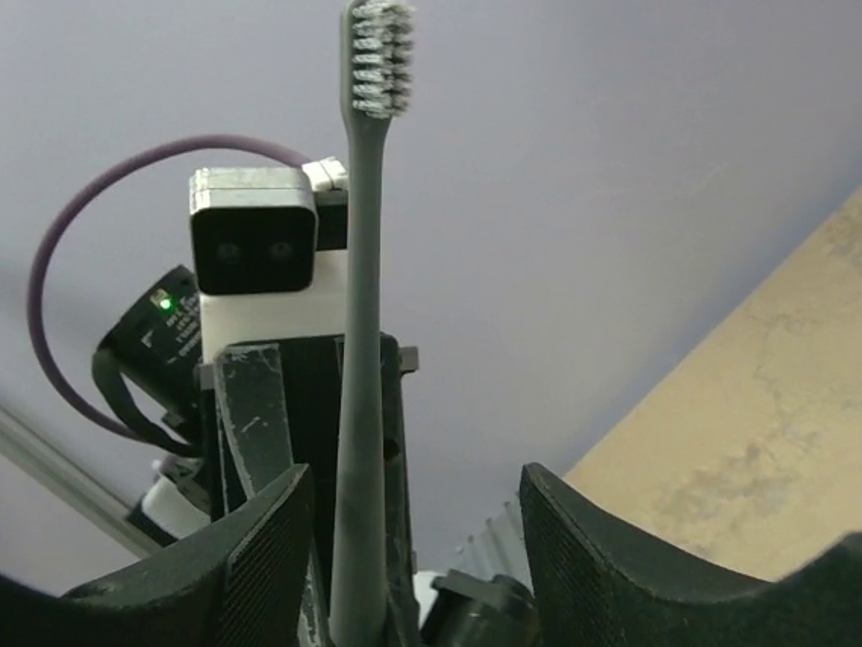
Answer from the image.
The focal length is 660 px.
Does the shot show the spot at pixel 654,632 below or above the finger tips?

below

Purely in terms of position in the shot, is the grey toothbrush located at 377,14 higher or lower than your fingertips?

higher

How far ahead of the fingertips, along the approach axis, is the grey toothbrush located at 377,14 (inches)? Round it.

1 inch

